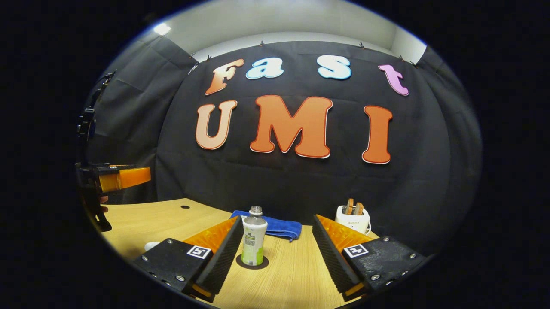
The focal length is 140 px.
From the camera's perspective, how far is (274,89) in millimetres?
642

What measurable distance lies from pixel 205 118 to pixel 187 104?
0.248m

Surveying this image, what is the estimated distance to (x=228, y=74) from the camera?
0.708 m

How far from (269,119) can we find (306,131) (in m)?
0.187

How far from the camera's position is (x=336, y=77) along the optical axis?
570mm

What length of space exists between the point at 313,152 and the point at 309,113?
20.4cm

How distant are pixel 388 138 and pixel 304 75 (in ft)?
1.867

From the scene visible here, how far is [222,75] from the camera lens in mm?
715

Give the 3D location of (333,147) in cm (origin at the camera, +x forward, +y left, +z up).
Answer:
(56.3, -25.0, 5.2)

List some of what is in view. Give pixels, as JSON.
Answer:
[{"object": "wooden worktop", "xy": [292, 274]}]

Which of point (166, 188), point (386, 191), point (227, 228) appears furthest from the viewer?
point (166, 188)

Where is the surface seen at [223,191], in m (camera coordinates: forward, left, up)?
(0.682, 0.282, -0.203)

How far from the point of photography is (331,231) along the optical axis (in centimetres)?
10.2

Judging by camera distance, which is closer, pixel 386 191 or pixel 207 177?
pixel 386 191

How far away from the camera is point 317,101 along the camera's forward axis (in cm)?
58.3

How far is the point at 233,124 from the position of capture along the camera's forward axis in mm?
679

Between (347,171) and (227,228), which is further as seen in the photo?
(347,171)

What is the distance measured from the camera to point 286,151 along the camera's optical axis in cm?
61.0
